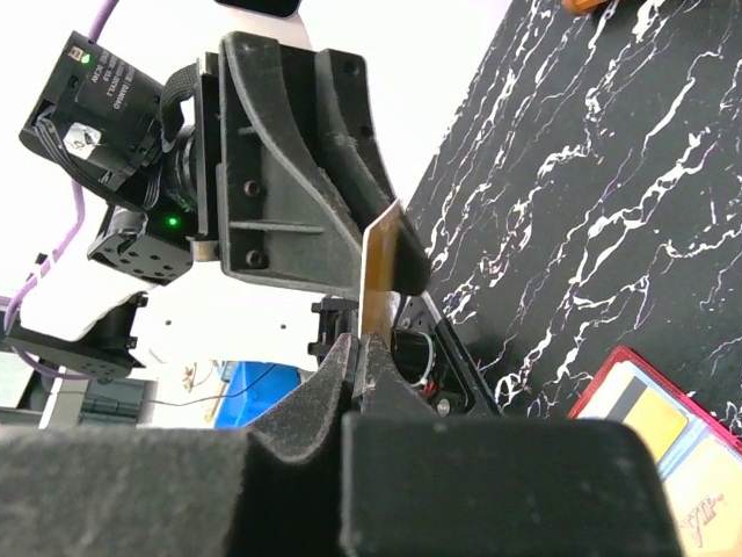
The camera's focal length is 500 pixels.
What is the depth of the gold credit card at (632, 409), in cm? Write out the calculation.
Physical size ≈ 6.2 cm
Opposite edges: (600, 386), (675, 440)
Size in pixels = √((675 - 600)² + (440 - 386)²) = 92 px
Depth = focal length × physical size / size in pixels = 500 × 6.2 / 92 = 33.7 cm
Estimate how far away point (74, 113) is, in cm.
23.6
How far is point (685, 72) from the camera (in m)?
0.386
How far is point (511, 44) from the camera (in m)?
0.621
